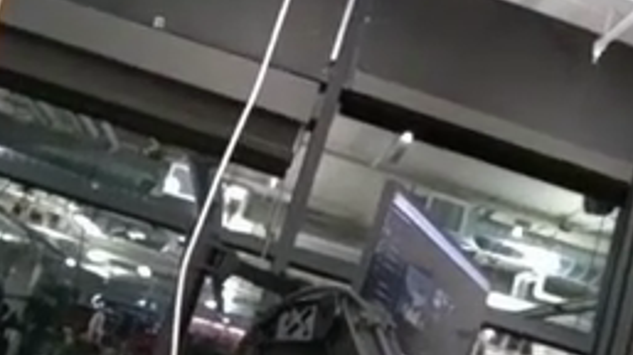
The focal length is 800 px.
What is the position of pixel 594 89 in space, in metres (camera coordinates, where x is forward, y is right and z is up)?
(3.905, 1.350, 0.417)

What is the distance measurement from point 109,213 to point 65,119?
0.464 m

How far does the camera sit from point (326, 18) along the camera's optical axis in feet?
12.477

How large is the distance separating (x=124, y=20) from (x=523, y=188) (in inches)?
79.44

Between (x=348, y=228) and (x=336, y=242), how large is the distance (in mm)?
91

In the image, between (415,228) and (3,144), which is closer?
(415,228)

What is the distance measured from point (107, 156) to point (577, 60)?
2.279 m

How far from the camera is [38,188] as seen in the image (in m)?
3.572

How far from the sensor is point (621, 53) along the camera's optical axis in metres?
3.971

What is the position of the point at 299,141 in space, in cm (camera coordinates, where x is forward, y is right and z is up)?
(373.2, -7.9, 15.6)

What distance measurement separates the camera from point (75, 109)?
3.648 meters

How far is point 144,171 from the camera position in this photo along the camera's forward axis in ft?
11.949

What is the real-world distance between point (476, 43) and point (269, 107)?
1.047 m

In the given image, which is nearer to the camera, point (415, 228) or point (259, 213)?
point (415, 228)

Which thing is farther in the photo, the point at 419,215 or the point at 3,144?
the point at 3,144

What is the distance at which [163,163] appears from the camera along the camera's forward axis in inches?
144.23

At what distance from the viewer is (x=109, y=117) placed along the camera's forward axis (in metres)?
3.642

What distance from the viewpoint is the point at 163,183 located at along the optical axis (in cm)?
364.2

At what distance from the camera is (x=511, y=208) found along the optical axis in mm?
3867

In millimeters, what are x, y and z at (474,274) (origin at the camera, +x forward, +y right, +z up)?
(1604, 320, -199)

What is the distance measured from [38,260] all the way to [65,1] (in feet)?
3.742
